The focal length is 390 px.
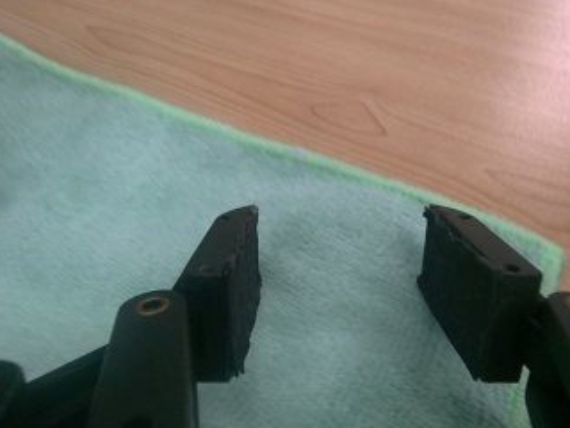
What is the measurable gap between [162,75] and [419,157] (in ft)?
0.372

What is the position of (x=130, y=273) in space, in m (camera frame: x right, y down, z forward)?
(-0.047, 0.018, 0.122)

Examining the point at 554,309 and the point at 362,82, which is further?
the point at 362,82

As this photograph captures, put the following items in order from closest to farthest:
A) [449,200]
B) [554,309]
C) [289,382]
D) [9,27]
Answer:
[554,309] < [289,382] < [449,200] < [9,27]

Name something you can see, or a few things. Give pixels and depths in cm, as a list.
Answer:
- cloth (66,205): 13.8 cm

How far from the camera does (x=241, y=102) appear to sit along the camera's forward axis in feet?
0.515

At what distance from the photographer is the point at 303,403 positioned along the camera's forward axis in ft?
0.321

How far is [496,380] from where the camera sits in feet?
0.231

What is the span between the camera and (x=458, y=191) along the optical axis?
126 millimetres

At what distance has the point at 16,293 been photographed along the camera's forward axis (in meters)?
0.122

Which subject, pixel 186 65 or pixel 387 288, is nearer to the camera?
pixel 387 288

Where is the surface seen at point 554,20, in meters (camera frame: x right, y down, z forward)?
(0.123, -0.089, 0.168)

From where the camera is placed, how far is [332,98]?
0.154 m

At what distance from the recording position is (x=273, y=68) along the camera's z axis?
16.6 centimetres

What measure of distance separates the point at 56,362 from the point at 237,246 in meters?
0.070

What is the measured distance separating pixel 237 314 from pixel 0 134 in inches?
5.62

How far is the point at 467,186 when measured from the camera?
12.6 cm

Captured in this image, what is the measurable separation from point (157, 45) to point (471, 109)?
0.462 ft
